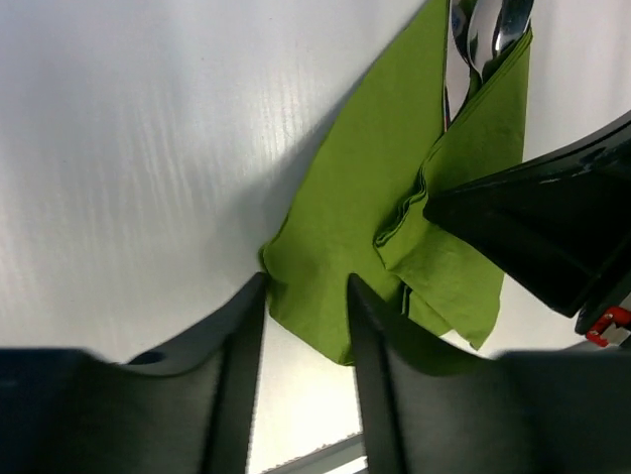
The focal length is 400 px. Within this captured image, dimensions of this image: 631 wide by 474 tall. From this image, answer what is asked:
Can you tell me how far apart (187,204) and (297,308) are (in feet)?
0.23

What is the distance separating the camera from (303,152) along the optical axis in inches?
6.93

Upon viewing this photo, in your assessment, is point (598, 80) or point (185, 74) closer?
point (185, 74)

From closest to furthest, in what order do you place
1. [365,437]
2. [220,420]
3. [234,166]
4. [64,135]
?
[220,420], [365,437], [64,135], [234,166]

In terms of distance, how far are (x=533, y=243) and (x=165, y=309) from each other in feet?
0.53

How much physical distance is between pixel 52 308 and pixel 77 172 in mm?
52

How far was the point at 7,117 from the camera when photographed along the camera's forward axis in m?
0.13

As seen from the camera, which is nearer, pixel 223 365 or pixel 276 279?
pixel 223 365

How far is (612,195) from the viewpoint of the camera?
14.1cm

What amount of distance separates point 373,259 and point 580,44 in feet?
0.59

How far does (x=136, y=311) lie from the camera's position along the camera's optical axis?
16.2 cm

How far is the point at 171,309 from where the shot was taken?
168 mm

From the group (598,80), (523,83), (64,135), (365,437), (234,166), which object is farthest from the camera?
(598,80)

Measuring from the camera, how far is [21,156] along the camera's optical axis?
134 millimetres

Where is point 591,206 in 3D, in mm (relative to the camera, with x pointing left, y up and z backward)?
(-104, 12, -148)

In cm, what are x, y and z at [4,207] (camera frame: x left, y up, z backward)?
(10.8, 1.0, -13.5)

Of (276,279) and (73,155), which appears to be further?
(276,279)

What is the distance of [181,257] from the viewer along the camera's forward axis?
0.16 meters

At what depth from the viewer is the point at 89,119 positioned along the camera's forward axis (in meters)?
0.14

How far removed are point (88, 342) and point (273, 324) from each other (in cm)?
7.8

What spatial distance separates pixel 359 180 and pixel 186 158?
78mm

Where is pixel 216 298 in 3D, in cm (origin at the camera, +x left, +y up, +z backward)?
(4.4, -2.7, -17.5)

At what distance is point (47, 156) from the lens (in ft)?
0.45
